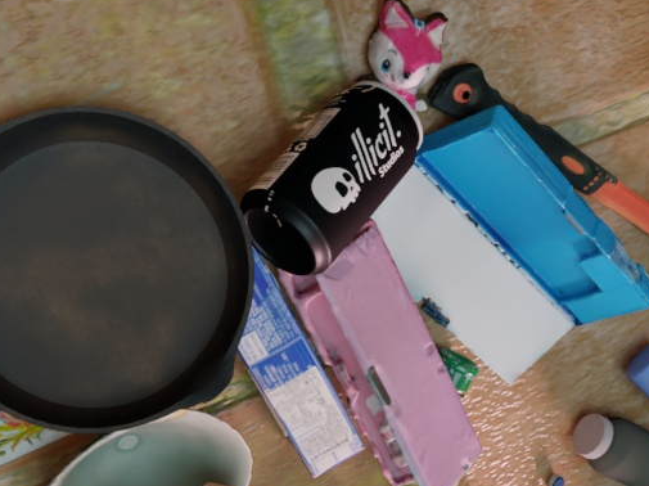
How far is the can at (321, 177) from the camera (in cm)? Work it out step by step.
Endpoints: (403, 97), (262, 257)
Actual span ≈ 16.0 cm
Apparent span = √((403 − 262)² + (257 − 97)²) = 213 px
Focal length ≈ 1180 px
Distance from the camera = focal length × actual span ÷ apparent span = 1180 × 16.0 ÷ 213 = 88.6 cm
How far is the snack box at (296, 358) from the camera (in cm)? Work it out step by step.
Endpoints: (253, 255), (360, 453)
Actual span ≈ 18.4 cm
Apparent span = √((360 − 253)² + (453 − 255)²) = 225 px
Distance from the camera = focal length × actual span ÷ apparent span = 1180 × 18.4 ÷ 225 = 96.5 cm
